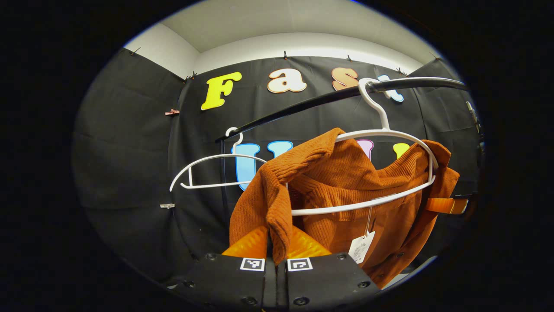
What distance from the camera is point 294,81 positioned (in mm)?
741

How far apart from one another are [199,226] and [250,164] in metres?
0.654

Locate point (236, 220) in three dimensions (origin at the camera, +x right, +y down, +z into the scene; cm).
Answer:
(-4.7, 8.5, 14.3)

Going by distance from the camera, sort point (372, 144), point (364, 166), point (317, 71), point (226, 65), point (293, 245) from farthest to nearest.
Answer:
point (226, 65), point (317, 71), point (372, 144), point (364, 166), point (293, 245)

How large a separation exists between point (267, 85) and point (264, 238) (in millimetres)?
886

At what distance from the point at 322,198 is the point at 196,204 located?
2.955 feet

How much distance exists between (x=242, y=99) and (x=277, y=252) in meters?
0.866

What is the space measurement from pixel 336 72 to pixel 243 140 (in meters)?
0.800

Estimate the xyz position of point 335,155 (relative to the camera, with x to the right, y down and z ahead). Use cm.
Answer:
(6.9, -0.2, 15.0)

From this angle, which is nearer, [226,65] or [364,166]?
[364,166]

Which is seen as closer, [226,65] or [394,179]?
[394,179]

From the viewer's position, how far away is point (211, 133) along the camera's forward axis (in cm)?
77.3

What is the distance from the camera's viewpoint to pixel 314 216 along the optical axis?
0.504 feet

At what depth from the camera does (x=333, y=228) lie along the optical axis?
6.03 inches

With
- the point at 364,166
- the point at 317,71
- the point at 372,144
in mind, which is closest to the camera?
the point at 364,166

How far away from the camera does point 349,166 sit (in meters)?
0.152

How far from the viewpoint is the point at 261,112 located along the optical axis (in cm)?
75.0

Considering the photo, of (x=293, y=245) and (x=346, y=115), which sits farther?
(x=346, y=115)

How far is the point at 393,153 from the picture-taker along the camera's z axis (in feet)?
1.931

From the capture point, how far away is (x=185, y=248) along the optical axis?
66.8 cm

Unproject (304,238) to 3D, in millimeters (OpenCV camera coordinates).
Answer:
(24, 79, 98)

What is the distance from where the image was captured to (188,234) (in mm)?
716

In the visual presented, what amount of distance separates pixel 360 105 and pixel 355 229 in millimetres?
798
